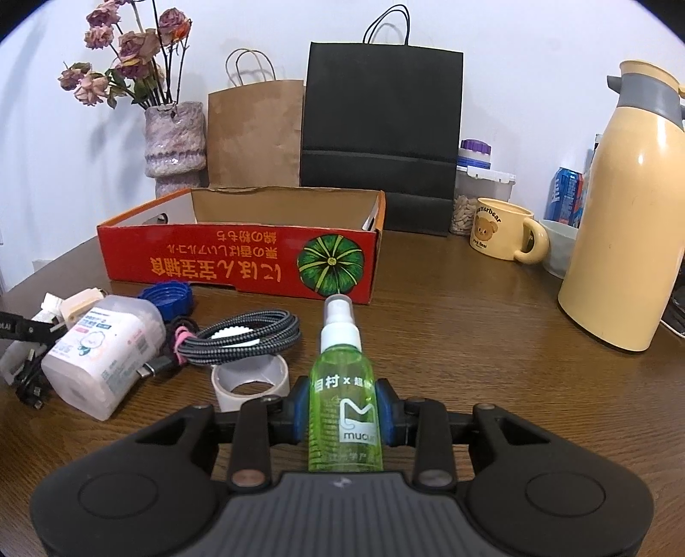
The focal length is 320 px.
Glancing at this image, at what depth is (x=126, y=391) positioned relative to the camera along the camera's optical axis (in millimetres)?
165

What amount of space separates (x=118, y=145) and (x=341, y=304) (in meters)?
0.84

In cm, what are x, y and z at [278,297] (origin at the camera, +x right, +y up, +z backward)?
(-6.3, 1.2, -30.0)

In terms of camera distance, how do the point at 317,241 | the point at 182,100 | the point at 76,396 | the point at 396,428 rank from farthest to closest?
the point at 182,100
the point at 317,241
the point at 76,396
the point at 396,428

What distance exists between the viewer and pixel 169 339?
0.21 meters

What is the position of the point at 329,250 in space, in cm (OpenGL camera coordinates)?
(-1.3, 5.0, -26.9)

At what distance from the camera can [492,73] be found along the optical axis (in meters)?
0.45

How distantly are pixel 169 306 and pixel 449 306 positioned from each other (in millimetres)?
259

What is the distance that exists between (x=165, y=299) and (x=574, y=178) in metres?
0.71

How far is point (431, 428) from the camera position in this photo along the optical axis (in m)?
0.08

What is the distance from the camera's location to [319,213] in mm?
477

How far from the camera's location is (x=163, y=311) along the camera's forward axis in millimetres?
239

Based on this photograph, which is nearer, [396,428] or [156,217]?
[396,428]

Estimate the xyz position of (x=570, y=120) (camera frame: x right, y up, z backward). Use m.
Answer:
(0.478, 0.400, -0.454)

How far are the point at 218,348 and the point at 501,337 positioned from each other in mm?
229

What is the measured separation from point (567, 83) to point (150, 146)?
86.2 cm

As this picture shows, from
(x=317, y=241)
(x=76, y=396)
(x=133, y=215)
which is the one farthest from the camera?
(x=133, y=215)

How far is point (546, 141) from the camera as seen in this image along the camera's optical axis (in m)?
0.49

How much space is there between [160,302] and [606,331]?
1.427 feet

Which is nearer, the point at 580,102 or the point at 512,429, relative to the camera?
the point at 512,429

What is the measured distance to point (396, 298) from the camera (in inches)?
12.14

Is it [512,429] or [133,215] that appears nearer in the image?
[512,429]

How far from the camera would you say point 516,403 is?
18.9 cm
